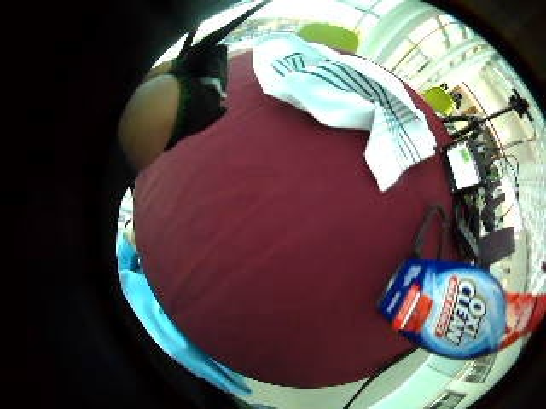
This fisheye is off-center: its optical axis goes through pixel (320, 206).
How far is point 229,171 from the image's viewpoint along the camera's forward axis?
0.12 m

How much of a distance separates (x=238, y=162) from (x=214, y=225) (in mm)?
71

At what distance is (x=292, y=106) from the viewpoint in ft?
0.50

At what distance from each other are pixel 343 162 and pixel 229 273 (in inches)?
6.84

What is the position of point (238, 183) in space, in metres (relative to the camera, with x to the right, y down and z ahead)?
(-0.084, -0.024, 0.126)

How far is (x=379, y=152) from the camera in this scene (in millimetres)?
165

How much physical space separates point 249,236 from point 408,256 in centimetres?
20.0

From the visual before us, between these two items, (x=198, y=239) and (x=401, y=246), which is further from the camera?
(x=401, y=246)

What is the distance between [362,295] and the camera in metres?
0.14

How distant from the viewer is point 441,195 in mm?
199

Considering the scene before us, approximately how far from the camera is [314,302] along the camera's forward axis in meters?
0.13

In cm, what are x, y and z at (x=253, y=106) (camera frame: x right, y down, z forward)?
(-8.8, -13.1, 13.9)

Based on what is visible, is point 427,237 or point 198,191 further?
point 427,237

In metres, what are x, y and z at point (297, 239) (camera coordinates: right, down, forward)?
(-0.022, 0.032, 0.133)

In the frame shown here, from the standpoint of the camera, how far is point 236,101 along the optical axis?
5.26 inches

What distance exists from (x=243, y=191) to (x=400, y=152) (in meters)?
0.21

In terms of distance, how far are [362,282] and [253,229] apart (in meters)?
0.13

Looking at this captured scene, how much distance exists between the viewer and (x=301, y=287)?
12.6 cm

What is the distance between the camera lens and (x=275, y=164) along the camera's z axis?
0.451 ft

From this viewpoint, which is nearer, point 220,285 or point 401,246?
point 220,285

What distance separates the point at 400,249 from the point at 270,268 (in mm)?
158
